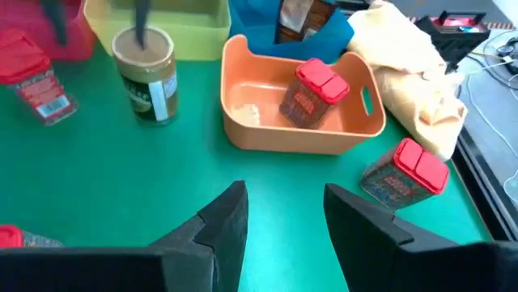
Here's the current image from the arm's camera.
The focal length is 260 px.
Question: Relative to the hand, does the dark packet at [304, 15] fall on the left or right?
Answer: right

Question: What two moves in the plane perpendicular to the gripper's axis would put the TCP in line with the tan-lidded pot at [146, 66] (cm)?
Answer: The gripper should go 12.3 cm to the left and 4.1 cm up.

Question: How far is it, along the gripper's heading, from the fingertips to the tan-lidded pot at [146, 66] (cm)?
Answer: 16.6 cm forward.

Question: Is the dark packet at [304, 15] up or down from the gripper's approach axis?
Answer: For pointing at the dark packet at [304, 15], the required vertical shift in the gripper's frame is up.

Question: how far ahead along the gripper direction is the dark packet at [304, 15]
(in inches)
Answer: 14.0 in along the approach axis.

